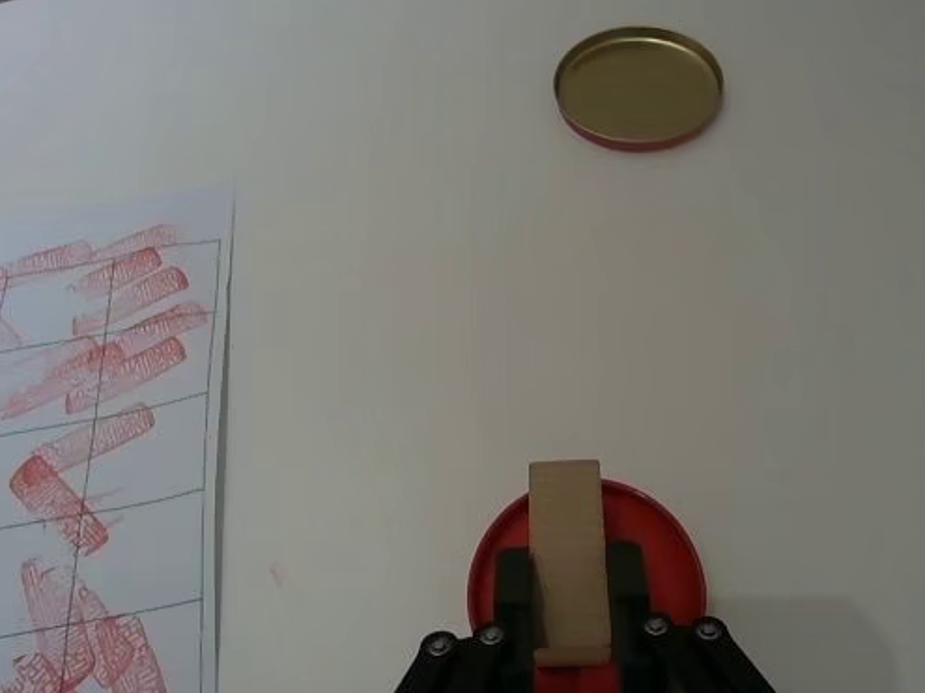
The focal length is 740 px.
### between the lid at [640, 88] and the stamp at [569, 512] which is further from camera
The lid.

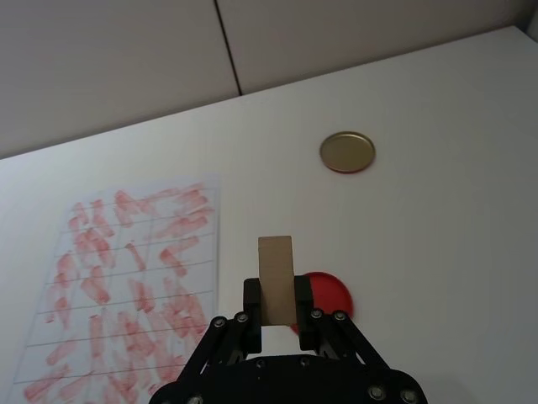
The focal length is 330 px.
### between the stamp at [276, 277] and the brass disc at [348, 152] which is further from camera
The brass disc.

